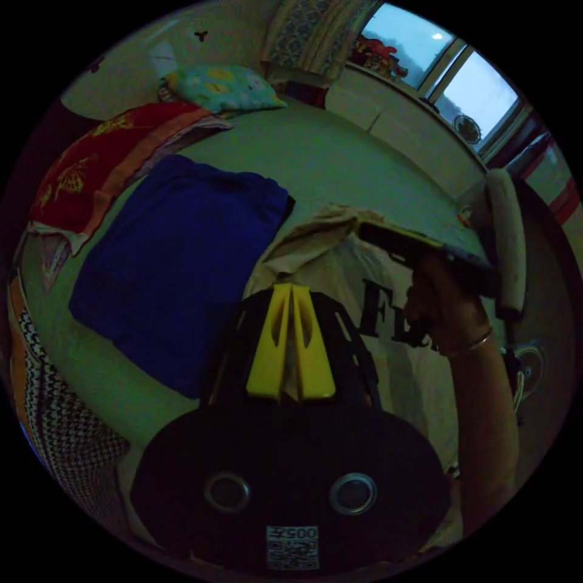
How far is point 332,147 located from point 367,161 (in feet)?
0.532

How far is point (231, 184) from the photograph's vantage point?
0.821ft

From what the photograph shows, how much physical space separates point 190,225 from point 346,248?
26.5 centimetres

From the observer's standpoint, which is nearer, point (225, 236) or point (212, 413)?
point (212, 413)

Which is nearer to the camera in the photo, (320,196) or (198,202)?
(198,202)

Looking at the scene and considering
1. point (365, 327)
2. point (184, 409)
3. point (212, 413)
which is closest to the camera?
point (212, 413)

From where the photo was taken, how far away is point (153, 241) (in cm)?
18.9

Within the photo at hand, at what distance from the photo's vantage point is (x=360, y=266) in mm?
298

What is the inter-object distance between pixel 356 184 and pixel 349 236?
0.785ft

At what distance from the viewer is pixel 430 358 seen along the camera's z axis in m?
0.288

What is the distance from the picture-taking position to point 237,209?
0.244 meters

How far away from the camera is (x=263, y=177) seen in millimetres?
264

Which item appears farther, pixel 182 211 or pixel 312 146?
pixel 312 146

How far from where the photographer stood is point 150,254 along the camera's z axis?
7.27 inches

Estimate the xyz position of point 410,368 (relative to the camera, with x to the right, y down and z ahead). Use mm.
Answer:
(222, 136, 266)

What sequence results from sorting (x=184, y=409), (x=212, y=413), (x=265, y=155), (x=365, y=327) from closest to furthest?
1. (x=212, y=413)
2. (x=184, y=409)
3. (x=365, y=327)
4. (x=265, y=155)

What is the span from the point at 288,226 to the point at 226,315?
0.180 meters

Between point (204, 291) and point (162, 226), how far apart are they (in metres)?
0.129

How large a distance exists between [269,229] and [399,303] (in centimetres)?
27.8

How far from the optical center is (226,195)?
0.801 ft

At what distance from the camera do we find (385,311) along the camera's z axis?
28.7cm

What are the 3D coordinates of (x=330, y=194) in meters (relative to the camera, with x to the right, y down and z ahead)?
(0.084, -0.240, 0.354)

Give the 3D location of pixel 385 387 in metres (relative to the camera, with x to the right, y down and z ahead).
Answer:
(0.150, 0.150, 0.237)
